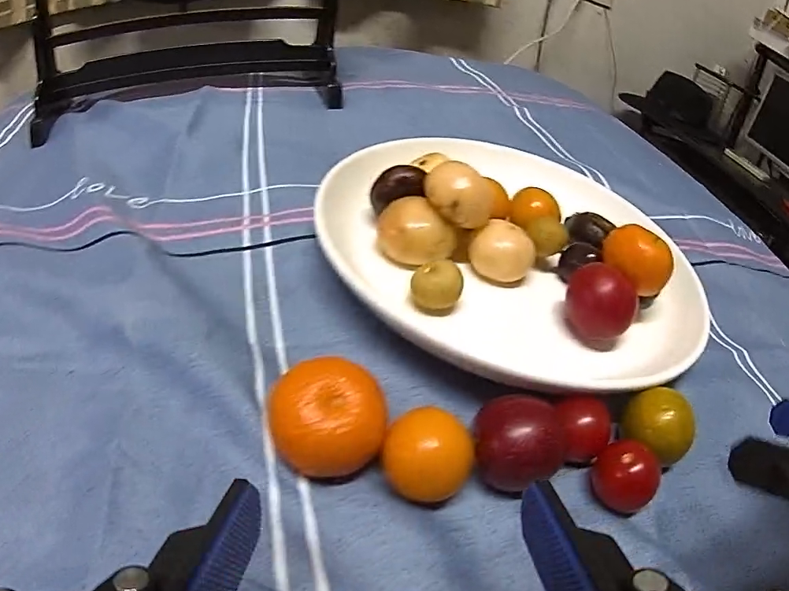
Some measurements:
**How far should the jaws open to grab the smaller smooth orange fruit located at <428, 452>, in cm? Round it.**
3 cm

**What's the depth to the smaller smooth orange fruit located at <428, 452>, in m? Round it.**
0.17 m

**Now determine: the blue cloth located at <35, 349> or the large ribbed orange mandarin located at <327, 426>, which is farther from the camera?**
the blue cloth

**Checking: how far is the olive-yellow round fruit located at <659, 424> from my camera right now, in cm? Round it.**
19 cm

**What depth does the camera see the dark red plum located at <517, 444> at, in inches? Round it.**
7 in

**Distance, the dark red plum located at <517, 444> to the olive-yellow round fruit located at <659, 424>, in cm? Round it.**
7 cm

